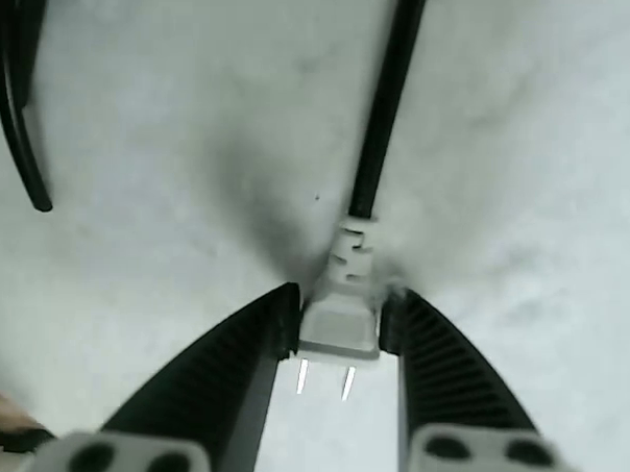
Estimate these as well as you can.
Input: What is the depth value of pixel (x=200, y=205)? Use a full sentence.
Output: In this image, the depth of pixel (x=200, y=205) is roughly 112 mm.
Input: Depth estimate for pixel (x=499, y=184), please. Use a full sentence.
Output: The camera depth at pixel (x=499, y=184) is 97 mm.
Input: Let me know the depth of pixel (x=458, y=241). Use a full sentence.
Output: Pixel (x=458, y=241) lies at roughly 106 mm from the camera.
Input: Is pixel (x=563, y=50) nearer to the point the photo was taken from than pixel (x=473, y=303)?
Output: Yes
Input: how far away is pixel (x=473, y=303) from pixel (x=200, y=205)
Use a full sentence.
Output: Measured in 3D, the distance from pixel (x=200, y=205) to pixel (x=473, y=303) is 69 mm.
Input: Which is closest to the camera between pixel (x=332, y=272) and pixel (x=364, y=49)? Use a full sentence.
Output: Of the two, pixel (x=332, y=272) and pixel (x=364, y=49), the one nearest the camera is pixel (x=364, y=49).
